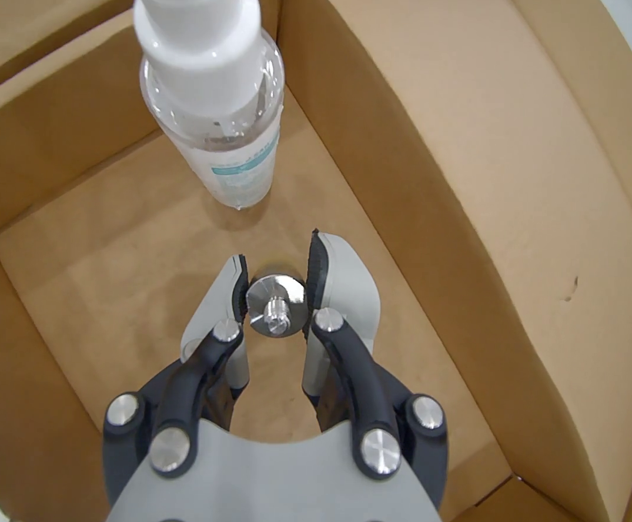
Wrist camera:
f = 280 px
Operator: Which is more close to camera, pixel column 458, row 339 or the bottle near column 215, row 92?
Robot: bottle near column 215, row 92
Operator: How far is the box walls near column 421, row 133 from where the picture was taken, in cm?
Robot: 11.0
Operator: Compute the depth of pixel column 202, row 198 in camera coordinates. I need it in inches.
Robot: 6.3
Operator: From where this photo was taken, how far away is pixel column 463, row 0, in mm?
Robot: 162
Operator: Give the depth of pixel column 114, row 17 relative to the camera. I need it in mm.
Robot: 91
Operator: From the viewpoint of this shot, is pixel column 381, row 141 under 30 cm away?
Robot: Yes.
